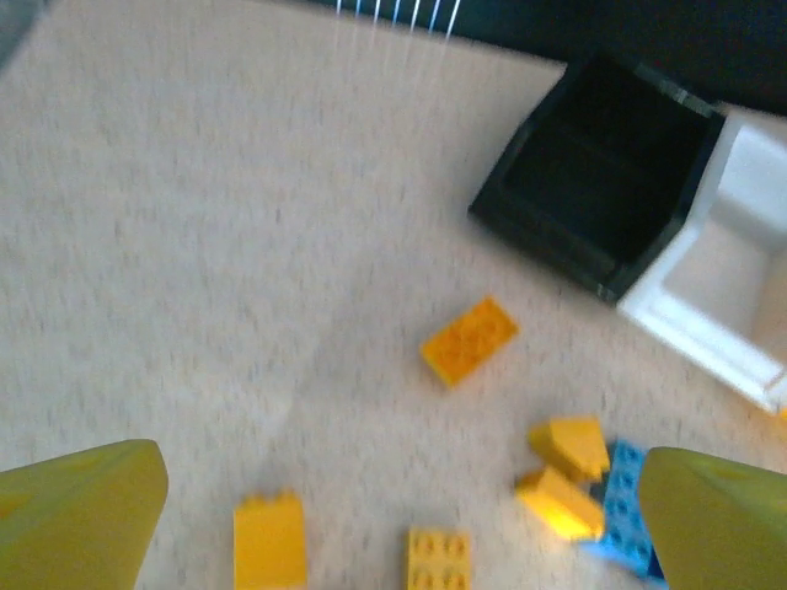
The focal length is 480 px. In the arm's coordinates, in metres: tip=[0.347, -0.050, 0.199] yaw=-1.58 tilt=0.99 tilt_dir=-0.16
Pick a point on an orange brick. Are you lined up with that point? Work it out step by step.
Orange brick: pixel (467, 341)
Where the gripper would land if lowered straight down: (324, 525)
Gap right in the picture ≈ 0.079 m
Gap up in the picture ≈ 0.106 m
Picture right, in the arm's axes = (cos(yaw), sin(yaw)) = (cos(-1.58), sin(-1.58)) = (-0.009, -1.000)
Picture up, in the arm's axes = (-sin(yaw), cos(yaw)) = (1.000, -0.009)
Move = gap right × picture right + gap up × picture up = 0.079 × (-0.009, -1.000) + 0.106 × (1.000, -0.009) = (0.105, -0.080) m
Target = tip + move = (0.347, -0.050) + (0.105, -0.080) = (0.452, -0.130) m
Length of the move = √(0.105² + (-0.080)²) = 0.132 m
Lined up (within 0.02 m)? 0.132 ≥ 0.02, so no
